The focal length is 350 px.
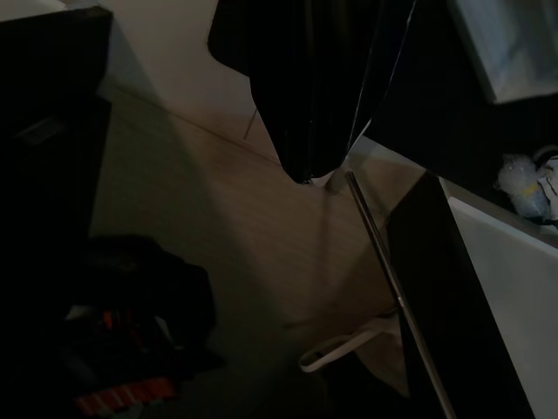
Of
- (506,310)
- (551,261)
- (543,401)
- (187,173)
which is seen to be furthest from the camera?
(187,173)

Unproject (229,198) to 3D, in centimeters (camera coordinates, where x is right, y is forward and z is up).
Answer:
(-12.8, 92.8, 3.5)

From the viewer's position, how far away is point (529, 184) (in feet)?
2.33

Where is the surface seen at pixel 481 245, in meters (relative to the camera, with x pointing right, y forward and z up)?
(0.389, 0.654, -0.066)

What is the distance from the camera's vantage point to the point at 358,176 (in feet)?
2.72

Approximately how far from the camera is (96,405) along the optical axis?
1010mm

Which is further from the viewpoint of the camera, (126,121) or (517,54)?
(126,121)

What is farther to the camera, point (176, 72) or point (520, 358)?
point (176, 72)

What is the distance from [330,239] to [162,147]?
503 millimetres

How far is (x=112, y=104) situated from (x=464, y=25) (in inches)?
30.14

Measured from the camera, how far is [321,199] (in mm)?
882

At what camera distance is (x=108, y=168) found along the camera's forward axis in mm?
939

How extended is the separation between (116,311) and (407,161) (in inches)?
32.74

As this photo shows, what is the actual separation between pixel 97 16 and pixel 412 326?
31.01 inches

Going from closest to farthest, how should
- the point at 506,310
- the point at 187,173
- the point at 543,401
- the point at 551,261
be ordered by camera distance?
the point at 543,401
the point at 506,310
the point at 551,261
the point at 187,173

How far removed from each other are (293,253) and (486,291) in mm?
536

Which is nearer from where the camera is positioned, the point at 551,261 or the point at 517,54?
the point at 517,54

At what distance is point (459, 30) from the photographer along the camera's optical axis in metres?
0.62

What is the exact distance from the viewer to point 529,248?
2.399 ft

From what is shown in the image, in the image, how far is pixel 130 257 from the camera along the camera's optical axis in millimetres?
1001

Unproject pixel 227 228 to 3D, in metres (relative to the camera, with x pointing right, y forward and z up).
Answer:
(-0.144, 0.986, -0.047)

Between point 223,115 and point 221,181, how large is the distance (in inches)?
6.81

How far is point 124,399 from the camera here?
3.318ft
